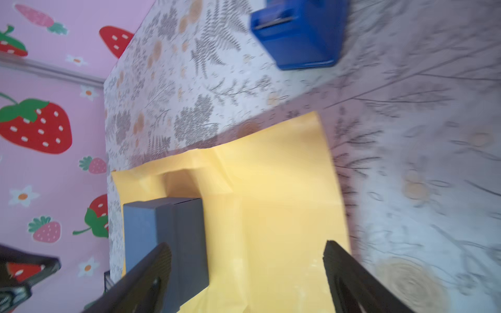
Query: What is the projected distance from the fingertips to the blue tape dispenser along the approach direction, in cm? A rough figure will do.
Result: 8 centimetres.
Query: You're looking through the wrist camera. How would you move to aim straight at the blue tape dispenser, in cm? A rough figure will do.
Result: Right by 3 centimetres, up by 11 centimetres.
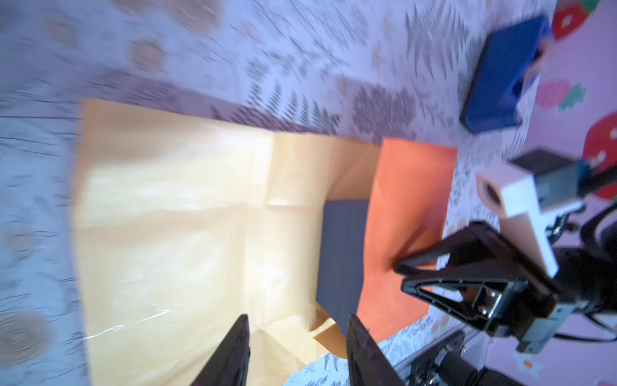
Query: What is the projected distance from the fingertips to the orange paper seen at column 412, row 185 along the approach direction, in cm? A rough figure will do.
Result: 13 centimetres.
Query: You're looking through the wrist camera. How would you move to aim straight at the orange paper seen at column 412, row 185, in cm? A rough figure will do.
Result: Right by 11 centimetres, up by 0 centimetres.
